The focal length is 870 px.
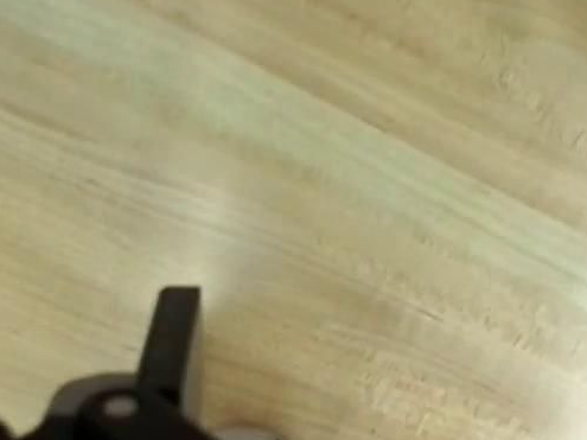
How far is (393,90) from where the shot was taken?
326 millimetres

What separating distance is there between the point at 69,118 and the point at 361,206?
11.6 cm

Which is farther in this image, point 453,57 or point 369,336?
point 369,336

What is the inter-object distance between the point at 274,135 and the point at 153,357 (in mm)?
207

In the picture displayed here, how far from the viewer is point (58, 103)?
324 millimetres

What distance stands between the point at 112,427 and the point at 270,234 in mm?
232

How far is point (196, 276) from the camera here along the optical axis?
34.3 cm

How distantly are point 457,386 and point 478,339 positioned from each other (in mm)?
22

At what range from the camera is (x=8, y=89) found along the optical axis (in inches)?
12.70

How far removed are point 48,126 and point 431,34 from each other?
0.481ft

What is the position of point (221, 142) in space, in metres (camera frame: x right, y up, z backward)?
(-0.027, 0.029, -0.330)

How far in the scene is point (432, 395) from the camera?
35.7 centimetres

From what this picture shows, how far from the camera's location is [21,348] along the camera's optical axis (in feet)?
1.144

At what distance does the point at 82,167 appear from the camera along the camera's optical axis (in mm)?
331

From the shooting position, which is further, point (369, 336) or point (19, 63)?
point (369, 336)

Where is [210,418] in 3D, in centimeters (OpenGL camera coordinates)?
(-3.4, -8.2, -35.8)

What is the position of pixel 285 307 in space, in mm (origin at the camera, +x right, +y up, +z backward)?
(-3, -35, -347)

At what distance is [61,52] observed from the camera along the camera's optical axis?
1.048 feet

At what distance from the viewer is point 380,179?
1.098ft

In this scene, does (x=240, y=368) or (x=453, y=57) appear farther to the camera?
(x=240, y=368)

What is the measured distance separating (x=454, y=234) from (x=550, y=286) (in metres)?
0.045
